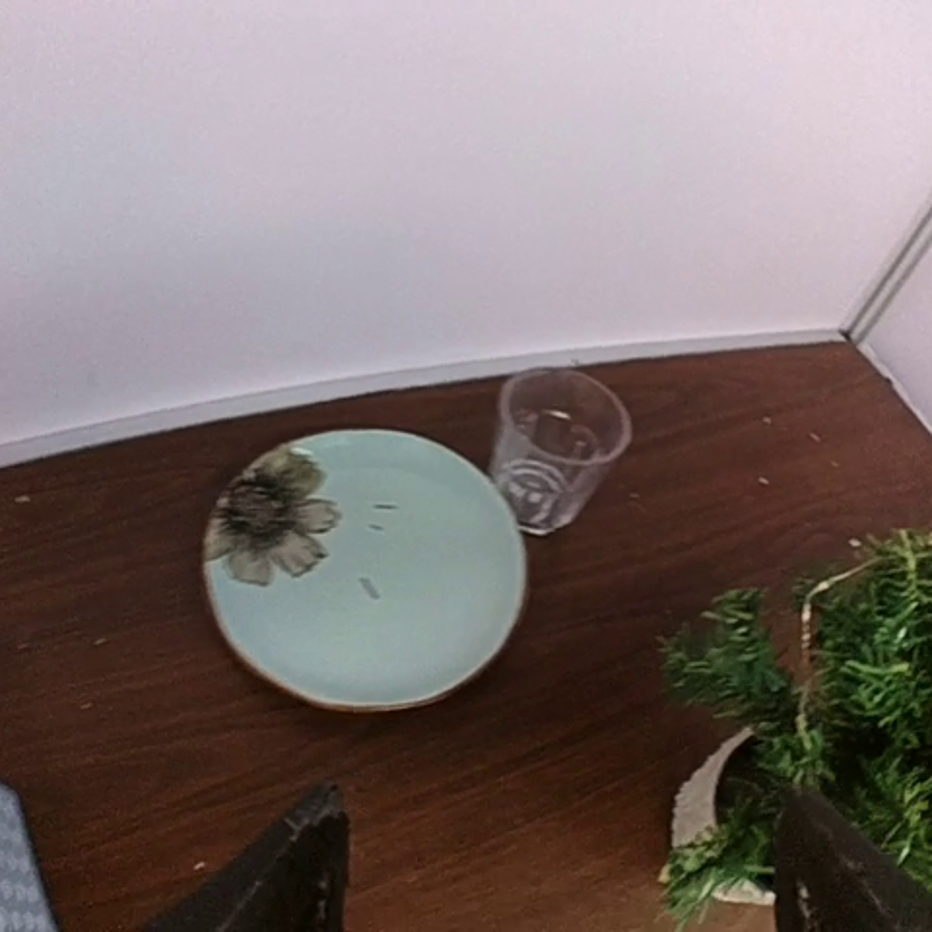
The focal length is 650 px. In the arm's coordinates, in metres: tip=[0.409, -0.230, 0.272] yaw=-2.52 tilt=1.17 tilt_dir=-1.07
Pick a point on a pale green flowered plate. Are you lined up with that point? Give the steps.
Pale green flowered plate: pixel (366, 558)
Where the gripper would land, going straight down: (419, 915)
Gap right in the picture ~ -0.057 m
Gap up in the picture ~ 0.206 m
Picture right, in the arm's axes = (cos(yaw), sin(yaw)) = (cos(-2.52), sin(-2.52)) = (-0.813, -0.582)
Picture up, in the arm's axes = (-sin(yaw), cos(yaw)) = (0.582, -0.813)
Move = gap right * picture right + gap up * picture up = -0.057 * (-0.813, -0.582) + 0.206 * (0.582, -0.813) = (0.166, -0.134) m
Target = tip + move = (0.409, -0.230) + (0.166, -0.134) = (0.575, -0.364) m
Length of the move = sqrt(0.166**2 + (-0.134)**2) = 0.213 m
Lined up (within 0.02 m)? 0.213 >= 0.02, so no
